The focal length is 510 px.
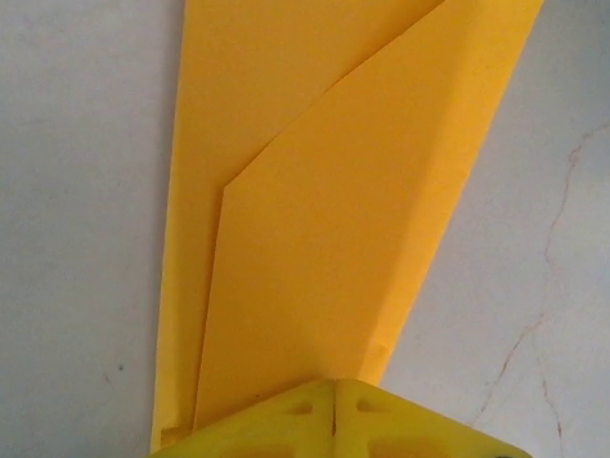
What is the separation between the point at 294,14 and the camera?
0.086 meters

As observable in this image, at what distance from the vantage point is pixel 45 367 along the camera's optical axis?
71mm

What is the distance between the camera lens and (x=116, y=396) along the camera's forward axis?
0.077 metres

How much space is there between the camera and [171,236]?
0.259ft

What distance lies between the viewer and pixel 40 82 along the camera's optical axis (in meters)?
0.068

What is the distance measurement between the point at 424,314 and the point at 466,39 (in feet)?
0.196

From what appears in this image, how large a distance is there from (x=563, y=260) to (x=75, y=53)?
4.95 inches

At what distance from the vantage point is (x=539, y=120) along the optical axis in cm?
12.6

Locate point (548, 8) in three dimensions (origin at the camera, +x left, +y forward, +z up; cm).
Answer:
(-6.2, 12.5, 5.6)

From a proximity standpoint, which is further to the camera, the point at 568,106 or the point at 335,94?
the point at 568,106

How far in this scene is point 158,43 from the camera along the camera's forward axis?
0.076 metres

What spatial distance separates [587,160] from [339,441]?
0.114 meters

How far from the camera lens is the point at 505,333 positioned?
0.124 m

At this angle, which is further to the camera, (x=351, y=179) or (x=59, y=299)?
(x=351, y=179)

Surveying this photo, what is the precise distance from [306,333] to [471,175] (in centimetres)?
5.4

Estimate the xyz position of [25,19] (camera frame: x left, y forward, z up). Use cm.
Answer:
(3.7, 6.7, 2.7)

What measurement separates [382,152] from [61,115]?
55 mm

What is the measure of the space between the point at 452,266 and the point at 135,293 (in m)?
0.068

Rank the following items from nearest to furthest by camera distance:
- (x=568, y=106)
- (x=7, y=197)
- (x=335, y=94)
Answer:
(x=7, y=197), (x=335, y=94), (x=568, y=106)

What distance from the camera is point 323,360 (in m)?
0.094

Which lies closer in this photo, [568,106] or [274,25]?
[274,25]

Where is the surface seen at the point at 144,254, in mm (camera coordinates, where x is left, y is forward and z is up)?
(24, 77, -4)

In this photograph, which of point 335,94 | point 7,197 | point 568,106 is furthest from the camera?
point 568,106
